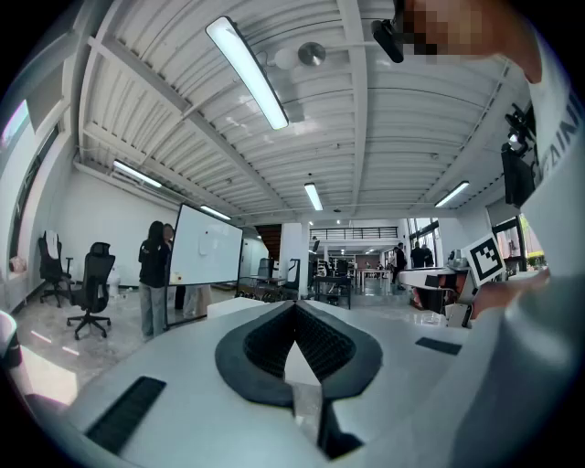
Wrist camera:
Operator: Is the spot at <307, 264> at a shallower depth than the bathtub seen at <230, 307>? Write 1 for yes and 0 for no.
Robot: 0
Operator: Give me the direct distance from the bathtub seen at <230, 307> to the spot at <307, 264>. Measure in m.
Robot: 3.05 m
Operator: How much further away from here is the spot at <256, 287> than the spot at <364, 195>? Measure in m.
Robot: 1.48 m
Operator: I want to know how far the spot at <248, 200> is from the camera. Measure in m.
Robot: 3.95 m
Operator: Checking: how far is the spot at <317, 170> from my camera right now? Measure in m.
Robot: 2.46 m
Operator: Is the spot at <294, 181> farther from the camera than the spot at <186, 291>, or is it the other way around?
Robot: the spot at <294, 181>
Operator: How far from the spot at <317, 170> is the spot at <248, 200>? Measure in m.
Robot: 2.35 m
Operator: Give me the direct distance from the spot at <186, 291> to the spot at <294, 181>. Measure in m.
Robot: 3.11 m
